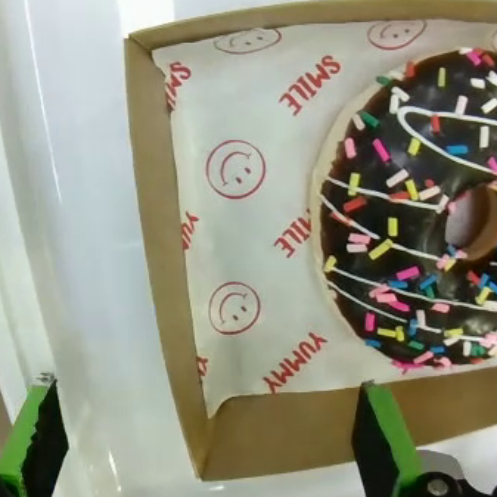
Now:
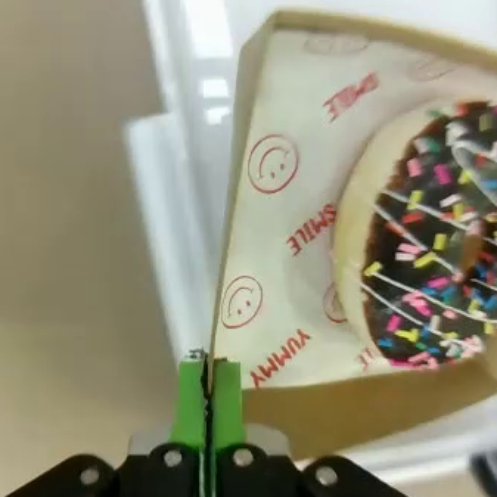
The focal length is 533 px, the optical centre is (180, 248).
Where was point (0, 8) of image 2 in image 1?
out of view
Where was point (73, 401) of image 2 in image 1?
out of view
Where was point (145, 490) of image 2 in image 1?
on the gripper
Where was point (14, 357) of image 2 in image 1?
out of view
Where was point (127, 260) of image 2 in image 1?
out of view
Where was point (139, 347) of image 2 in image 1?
out of view
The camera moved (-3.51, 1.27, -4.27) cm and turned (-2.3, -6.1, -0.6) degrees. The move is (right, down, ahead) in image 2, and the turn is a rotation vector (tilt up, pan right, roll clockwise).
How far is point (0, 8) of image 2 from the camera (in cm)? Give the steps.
Same point in image 1: out of view, so can't triangulate
Depth by eye ≈ 20.0 cm
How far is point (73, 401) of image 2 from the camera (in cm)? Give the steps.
Same point in image 1: out of view, so can't triangulate
Depth by eye ≈ 26.6 cm
